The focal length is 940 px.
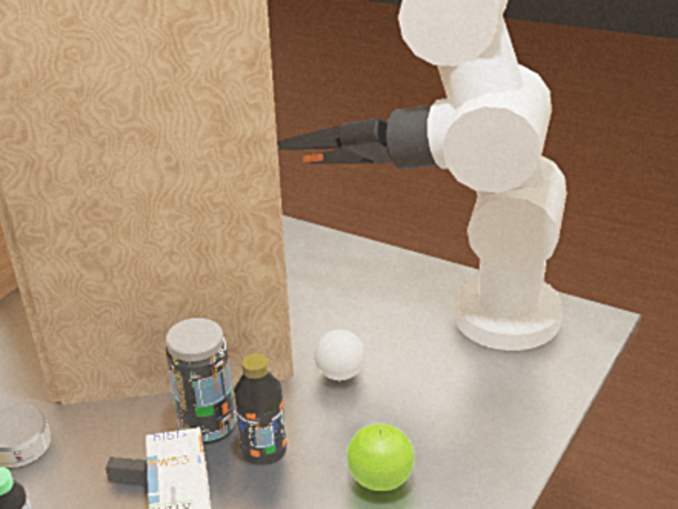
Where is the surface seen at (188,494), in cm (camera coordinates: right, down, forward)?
(-16.1, 25.8, 98.5)

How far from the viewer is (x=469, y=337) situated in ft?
4.283

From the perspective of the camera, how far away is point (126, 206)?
106.8cm

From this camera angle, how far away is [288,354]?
122.6 centimetres

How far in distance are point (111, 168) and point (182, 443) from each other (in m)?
0.323

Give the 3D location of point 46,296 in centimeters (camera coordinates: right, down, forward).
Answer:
(-35.7, 5.0, 111.6)

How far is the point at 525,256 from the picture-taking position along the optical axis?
3.972 feet

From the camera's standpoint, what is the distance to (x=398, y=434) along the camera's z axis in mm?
1065

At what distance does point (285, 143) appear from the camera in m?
1.239

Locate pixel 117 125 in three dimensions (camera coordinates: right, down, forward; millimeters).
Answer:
(-241, -141, 1013)

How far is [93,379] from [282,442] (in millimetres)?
275

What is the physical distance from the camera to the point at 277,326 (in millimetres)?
1198

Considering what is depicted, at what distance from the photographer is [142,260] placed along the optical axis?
1.111 metres

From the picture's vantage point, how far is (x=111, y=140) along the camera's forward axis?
102.1 centimetres
